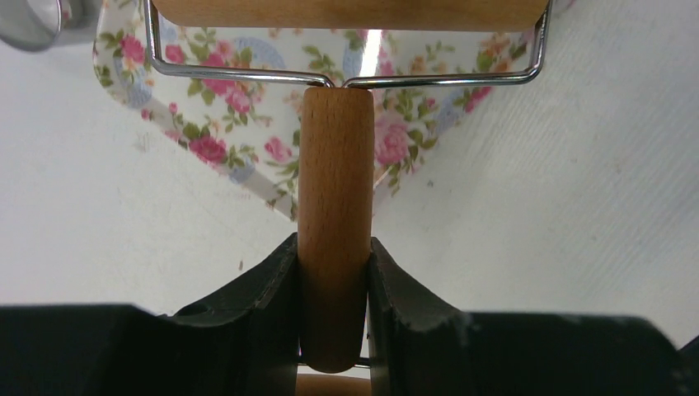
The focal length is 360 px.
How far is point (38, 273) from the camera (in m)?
0.41
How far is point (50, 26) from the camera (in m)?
0.24
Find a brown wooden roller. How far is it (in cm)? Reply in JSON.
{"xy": [335, 162], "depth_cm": 10.4}
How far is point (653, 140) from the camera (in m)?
0.20
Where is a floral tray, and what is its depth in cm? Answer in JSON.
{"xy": [232, 121], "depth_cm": 25.5}
